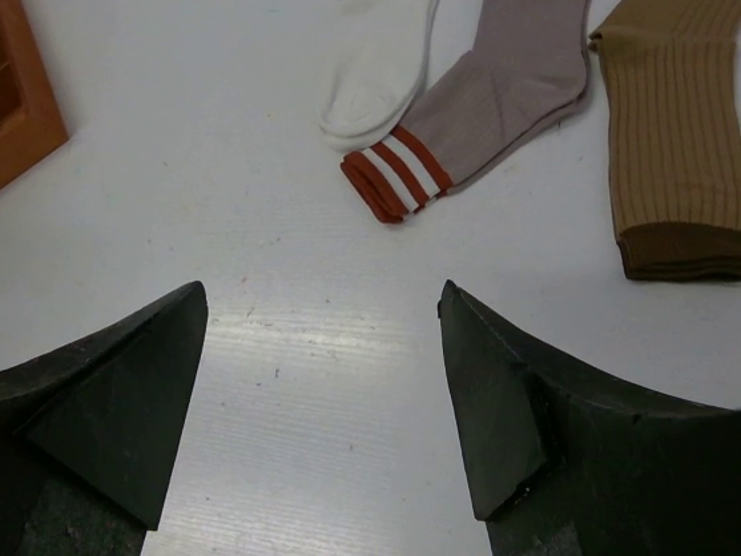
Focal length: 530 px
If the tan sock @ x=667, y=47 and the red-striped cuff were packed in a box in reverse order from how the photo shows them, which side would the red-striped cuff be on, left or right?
Right.
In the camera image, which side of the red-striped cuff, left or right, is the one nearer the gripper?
Left.
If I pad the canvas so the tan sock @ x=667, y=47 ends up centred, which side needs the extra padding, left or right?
Right.
